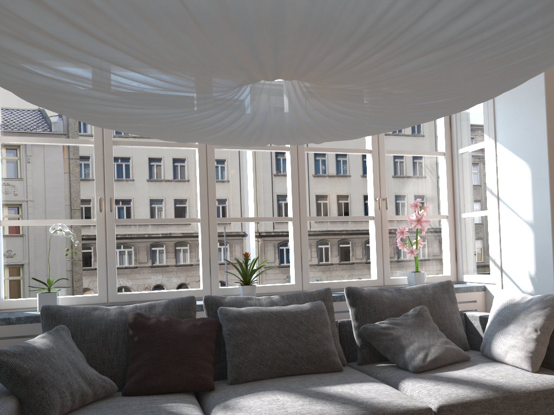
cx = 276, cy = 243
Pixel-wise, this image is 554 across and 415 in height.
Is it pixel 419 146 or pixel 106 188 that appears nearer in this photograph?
pixel 106 188

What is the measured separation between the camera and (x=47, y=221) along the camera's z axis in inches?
121

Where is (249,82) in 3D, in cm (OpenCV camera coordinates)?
(-5, -32, 94)

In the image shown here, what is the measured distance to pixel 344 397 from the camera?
222 centimetres

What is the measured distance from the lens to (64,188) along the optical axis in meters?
55.6

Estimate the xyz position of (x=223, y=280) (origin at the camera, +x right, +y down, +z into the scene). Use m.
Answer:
(-6.38, 4.42, 56.69)

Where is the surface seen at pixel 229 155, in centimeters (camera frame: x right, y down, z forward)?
(-565, -1047, 5715)

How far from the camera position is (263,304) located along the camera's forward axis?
9.42 ft

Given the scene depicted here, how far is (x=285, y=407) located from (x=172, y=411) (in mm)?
498

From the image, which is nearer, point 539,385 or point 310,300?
point 539,385

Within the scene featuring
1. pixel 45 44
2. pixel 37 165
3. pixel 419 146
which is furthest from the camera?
pixel 37 165

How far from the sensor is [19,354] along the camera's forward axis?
209cm

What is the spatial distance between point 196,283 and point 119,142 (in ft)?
179

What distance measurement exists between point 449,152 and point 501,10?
3.49 metres

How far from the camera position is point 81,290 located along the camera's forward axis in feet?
182

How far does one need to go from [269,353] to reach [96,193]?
1.59 meters

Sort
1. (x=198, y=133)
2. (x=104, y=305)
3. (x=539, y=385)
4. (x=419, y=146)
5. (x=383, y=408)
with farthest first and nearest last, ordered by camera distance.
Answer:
(x=419, y=146)
(x=104, y=305)
(x=539, y=385)
(x=383, y=408)
(x=198, y=133)

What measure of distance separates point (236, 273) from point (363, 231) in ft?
51.4

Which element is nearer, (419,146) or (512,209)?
(512,209)

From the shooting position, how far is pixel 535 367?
8.37 ft

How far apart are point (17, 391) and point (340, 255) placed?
169 feet

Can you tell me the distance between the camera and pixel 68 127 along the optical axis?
55440 mm

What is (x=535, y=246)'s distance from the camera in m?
3.24
